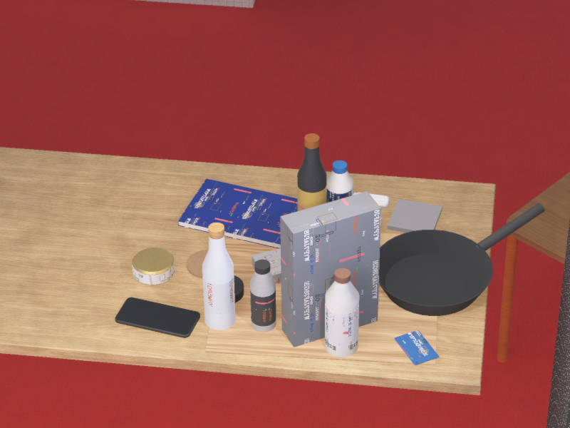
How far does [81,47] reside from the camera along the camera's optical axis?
6.01m

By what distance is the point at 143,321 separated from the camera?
3.51m

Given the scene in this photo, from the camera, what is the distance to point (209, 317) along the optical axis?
11.436 ft

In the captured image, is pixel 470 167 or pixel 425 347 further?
pixel 470 167

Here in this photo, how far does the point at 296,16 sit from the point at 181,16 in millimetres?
393

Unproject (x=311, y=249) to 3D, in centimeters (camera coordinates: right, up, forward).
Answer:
(4.9, -6.5, 332.5)

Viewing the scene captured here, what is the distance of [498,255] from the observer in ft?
16.84

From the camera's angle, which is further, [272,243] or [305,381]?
[305,381]

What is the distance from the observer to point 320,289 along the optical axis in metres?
3.40

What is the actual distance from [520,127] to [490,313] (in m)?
0.90

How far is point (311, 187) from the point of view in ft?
11.95

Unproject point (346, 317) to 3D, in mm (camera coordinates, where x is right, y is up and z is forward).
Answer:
(116, -193, 3371)

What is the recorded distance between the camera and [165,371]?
15.625 ft

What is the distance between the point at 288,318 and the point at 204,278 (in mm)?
178

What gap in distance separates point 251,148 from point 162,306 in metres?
2.04

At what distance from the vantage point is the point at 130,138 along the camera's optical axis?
560.0 cm
